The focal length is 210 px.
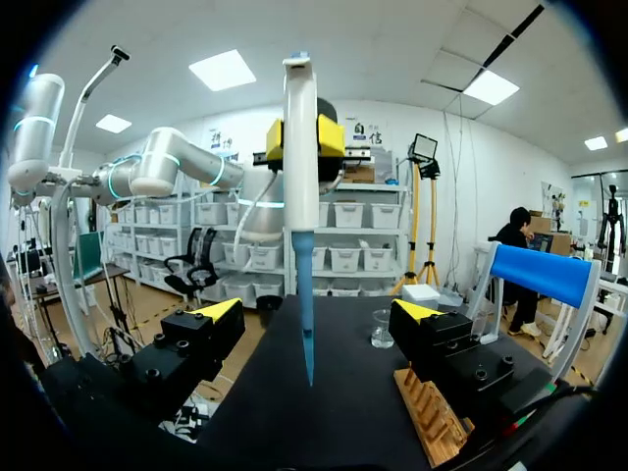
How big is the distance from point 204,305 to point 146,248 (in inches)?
50.89

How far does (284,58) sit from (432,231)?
7.701 ft

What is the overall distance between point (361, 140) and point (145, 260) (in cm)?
361.6

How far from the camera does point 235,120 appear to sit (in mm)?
2504

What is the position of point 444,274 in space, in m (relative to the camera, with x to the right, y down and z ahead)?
(1.663, 0.592, 2.309)

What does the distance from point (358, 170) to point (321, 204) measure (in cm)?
59.4

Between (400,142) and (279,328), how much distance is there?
2.530 metres

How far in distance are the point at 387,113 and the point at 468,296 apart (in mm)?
2621

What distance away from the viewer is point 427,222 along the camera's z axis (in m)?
2.281

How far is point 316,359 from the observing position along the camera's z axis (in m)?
0.398

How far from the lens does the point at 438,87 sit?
5.663 feet

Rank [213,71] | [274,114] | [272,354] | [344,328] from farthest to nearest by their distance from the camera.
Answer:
[274,114] → [213,71] → [344,328] → [272,354]

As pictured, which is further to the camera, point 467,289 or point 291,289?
point 467,289

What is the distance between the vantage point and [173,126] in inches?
102.97

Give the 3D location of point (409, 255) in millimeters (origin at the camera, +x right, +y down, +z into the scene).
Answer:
(852, 246, 1790)

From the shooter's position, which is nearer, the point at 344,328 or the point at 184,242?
the point at 344,328

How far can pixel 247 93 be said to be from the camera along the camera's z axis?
2.155 m

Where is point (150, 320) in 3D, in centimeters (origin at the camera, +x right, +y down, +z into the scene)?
(-175.1, 95.4, 147.1)

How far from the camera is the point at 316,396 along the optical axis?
0.280 metres

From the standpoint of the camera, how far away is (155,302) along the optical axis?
1.874 m

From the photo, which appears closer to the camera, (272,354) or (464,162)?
(272,354)

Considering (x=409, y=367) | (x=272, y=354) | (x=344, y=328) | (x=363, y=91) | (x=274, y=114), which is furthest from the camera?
(x=274, y=114)

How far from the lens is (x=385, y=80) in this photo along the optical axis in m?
1.845
